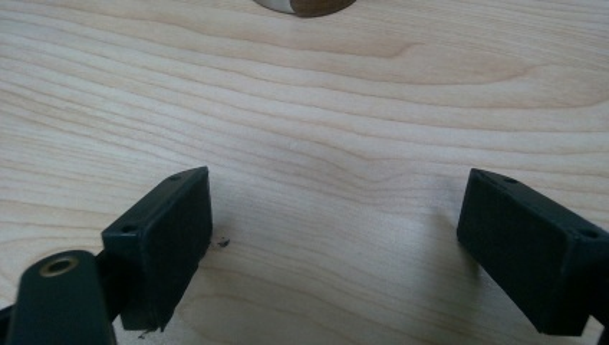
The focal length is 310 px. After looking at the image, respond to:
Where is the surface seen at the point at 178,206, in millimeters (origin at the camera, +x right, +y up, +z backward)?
(-29, -8, -73)

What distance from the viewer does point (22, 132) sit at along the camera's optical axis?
0.122 metres

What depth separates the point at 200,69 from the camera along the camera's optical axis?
13.7 cm

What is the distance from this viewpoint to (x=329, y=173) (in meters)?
0.113

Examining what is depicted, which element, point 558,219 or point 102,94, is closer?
point 558,219

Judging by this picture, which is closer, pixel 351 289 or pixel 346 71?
pixel 351 289

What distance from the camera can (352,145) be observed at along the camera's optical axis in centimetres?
11.8

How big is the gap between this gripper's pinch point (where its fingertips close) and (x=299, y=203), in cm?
1.2

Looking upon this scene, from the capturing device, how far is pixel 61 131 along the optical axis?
0.122 m

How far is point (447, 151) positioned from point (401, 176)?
21 millimetres

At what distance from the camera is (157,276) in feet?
0.209

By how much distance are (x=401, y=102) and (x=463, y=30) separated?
0.185 feet

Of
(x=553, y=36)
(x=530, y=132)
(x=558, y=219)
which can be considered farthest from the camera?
(x=553, y=36)

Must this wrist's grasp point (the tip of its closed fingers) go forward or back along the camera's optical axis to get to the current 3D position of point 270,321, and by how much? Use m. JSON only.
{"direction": "back", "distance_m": 0.021}

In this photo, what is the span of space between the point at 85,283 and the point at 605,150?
166 mm

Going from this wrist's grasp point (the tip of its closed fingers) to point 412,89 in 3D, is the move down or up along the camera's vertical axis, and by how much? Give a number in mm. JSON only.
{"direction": "up", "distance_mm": 41}

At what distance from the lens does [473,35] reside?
0.146 meters

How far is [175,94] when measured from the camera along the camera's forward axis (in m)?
0.131

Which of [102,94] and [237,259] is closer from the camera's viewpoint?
[237,259]

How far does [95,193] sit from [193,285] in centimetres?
5.0

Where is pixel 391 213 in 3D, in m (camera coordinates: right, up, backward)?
(0.030, -0.014, -0.106)

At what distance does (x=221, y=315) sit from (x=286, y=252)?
0.086ft

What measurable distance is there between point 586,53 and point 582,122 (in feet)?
0.135

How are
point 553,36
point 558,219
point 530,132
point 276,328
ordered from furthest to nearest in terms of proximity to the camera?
point 553,36, point 530,132, point 276,328, point 558,219

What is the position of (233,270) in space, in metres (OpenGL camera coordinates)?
(-0.022, -0.031, -0.098)

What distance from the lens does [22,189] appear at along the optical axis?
0.111 meters

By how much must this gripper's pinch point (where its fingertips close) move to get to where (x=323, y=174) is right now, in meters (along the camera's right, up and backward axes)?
(-0.002, 0.006, 0.000)
